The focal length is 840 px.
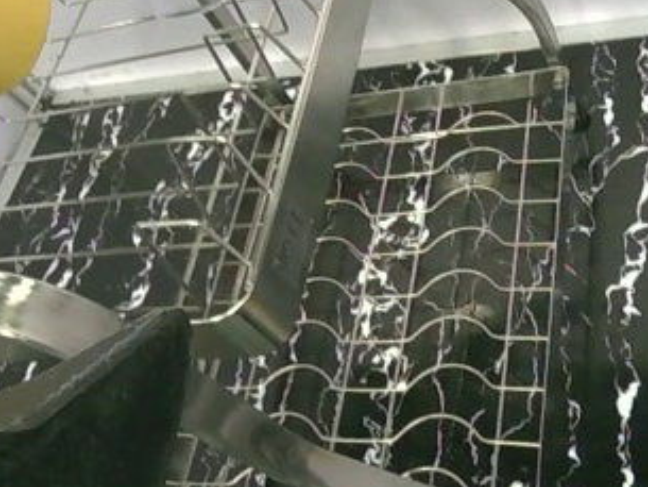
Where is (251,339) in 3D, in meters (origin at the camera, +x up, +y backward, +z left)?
(-0.032, -0.285, 0.023)

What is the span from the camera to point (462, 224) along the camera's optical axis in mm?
705

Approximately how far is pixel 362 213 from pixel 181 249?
0.625 ft

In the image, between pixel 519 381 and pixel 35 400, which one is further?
pixel 519 381

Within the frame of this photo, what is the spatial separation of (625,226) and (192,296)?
0.400 meters

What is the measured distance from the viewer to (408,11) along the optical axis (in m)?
0.821

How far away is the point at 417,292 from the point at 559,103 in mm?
215

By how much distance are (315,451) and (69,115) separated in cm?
78.0

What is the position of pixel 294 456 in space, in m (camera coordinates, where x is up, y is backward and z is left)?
(-0.090, -0.358, 0.012)

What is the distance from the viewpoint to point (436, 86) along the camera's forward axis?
774mm

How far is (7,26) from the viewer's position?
1.161 ft

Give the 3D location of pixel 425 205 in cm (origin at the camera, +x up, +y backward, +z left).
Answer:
(3.4, -73.2, -9.1)

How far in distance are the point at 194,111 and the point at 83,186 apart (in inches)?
5.97

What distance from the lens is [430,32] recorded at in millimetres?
837

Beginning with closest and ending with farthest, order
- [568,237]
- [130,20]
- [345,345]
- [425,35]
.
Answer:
[568,237] → [345,345] → [425,35] → [130,20]

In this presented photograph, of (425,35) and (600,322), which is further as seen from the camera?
(425,35)

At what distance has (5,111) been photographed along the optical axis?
1086 mm

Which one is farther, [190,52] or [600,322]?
[190,52]

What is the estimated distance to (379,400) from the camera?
657 millimetres

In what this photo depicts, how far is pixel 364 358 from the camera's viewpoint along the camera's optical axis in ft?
2.238

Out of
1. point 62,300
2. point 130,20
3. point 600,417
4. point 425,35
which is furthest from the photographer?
point 130,20

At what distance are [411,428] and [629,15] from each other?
0.427m

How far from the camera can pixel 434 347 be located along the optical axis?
65.7 centimetres
